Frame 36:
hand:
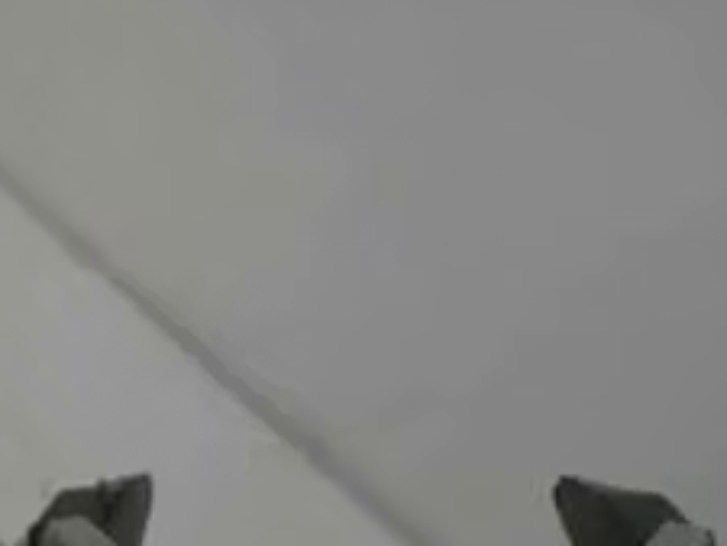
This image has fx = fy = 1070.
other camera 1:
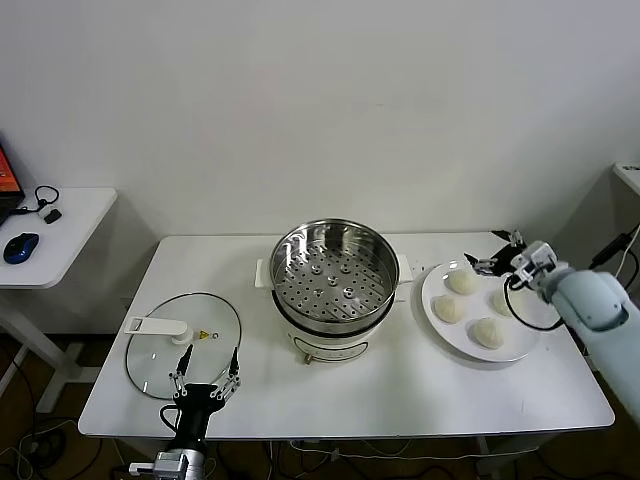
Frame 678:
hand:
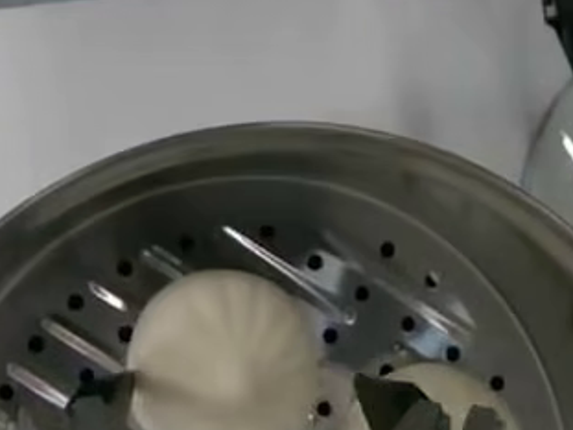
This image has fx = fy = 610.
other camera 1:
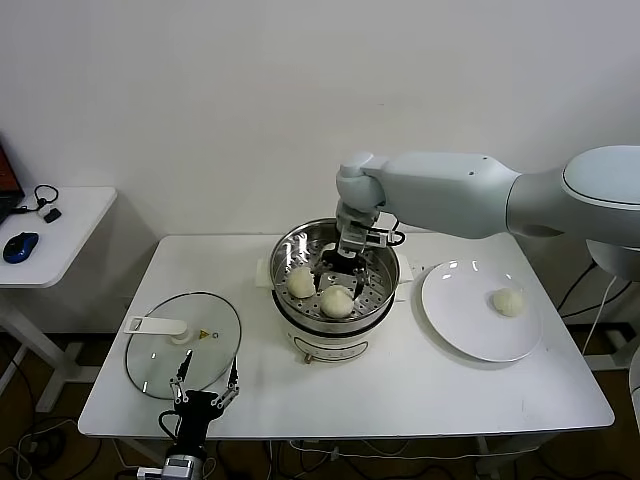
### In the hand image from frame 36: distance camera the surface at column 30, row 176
Somewhere near 54.3 centimeters.

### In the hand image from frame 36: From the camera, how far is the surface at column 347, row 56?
About 46.5 centimeters from the camera.

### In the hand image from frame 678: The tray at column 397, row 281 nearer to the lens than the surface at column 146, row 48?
Yes

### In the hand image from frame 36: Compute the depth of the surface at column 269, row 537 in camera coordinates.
Roughly 46.7 centimeters from the viewpoint.

